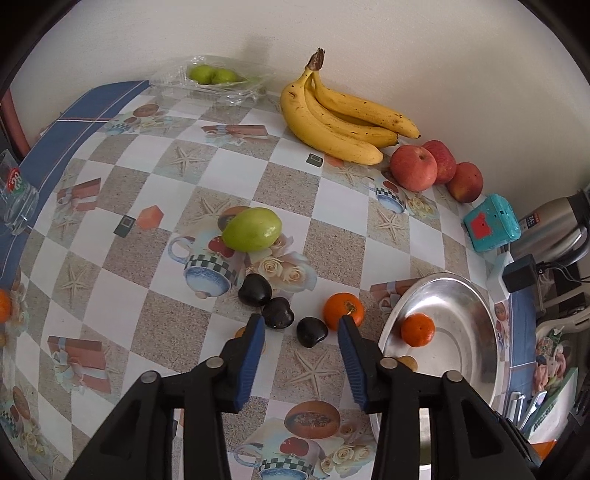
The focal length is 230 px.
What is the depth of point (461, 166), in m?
0.314
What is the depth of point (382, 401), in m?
0.063
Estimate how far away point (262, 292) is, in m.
0.187
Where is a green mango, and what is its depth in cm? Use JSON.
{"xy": [254, 229], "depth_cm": 18.8}
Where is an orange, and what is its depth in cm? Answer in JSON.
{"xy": [419, 325], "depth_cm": 20.0}
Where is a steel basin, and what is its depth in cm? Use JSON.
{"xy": [464, 344], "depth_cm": 23.7}
